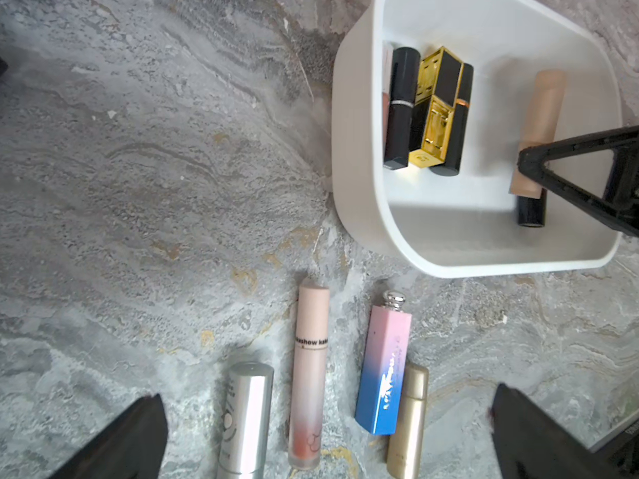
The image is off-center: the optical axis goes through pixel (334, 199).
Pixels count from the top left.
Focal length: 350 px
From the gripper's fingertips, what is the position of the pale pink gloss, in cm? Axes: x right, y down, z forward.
(-1.0, 3.5, 9.6)
